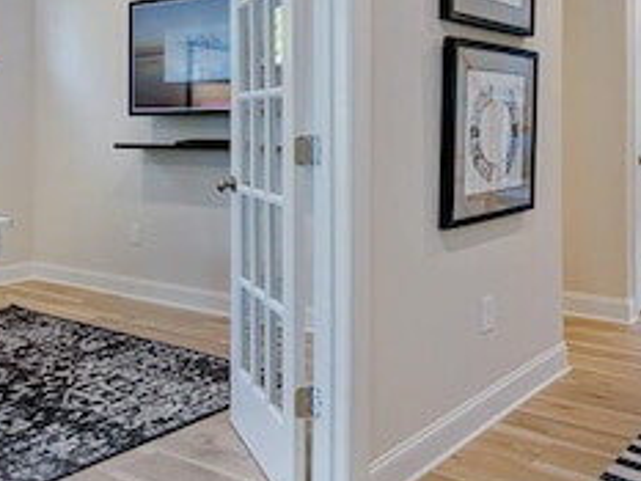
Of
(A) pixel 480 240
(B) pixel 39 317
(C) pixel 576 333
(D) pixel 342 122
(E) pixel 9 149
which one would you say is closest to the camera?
(D) pixel 342 122

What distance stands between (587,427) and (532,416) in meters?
0.21

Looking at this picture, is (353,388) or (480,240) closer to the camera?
(353,388)

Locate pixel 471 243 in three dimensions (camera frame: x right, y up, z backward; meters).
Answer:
(0.53, 0.00, -2.41)

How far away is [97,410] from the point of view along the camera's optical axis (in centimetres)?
300

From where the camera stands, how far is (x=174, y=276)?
15.1 feet

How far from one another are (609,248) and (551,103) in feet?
4.28

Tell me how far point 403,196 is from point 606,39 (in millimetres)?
2104

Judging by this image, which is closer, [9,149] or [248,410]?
[248,410]

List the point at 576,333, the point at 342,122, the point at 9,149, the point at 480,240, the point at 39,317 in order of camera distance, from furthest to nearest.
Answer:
the point at 9,149, the point at 39,317, the point at 576,333, the point at 480,240, the point at 342,122

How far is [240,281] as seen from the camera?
260cm

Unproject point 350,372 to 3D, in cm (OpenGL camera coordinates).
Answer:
(10, -34, -200)

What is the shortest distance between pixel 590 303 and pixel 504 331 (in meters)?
1.43

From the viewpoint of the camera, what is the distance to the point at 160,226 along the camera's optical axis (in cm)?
462

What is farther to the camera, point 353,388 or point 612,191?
point 612,191

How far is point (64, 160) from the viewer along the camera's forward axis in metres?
5.21

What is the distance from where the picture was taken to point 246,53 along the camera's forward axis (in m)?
2.44

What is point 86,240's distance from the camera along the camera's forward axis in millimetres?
5126

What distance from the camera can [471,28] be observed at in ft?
7.47

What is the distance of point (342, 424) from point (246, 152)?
981 mm

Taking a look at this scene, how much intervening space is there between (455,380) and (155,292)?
8.82 ft

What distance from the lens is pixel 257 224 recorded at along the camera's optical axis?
2.40 meters

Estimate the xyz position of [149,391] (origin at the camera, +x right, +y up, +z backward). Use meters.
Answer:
(-0.64, -0.58, -3.17)
